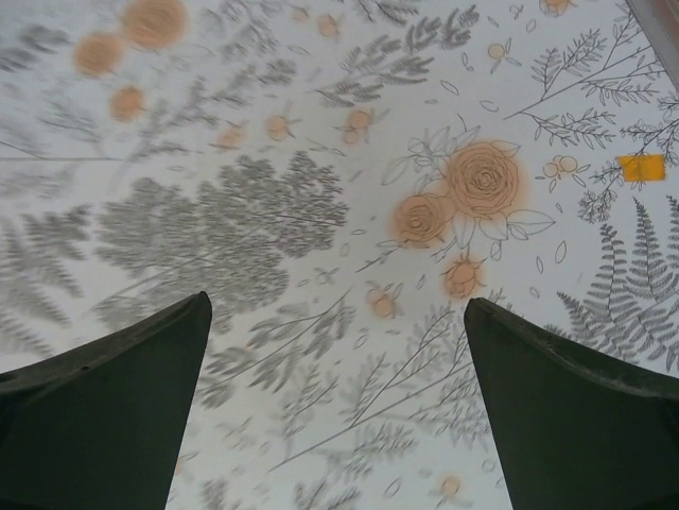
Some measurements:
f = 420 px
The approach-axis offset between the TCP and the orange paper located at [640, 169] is 10.2 centimetres.
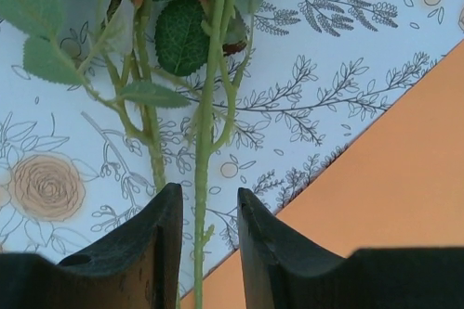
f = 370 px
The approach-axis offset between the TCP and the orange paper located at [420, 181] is 3.5 centimetres.
